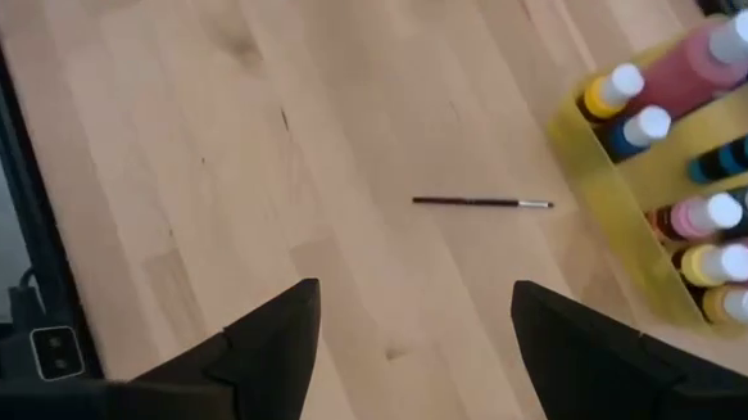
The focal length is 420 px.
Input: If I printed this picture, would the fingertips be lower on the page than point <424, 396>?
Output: no
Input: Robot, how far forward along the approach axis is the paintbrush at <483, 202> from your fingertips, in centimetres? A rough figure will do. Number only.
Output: 30
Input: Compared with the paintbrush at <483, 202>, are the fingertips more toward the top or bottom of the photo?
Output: bottom
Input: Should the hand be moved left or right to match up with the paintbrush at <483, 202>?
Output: right
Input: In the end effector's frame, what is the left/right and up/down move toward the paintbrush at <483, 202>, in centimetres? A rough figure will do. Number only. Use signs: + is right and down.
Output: (9, 7)
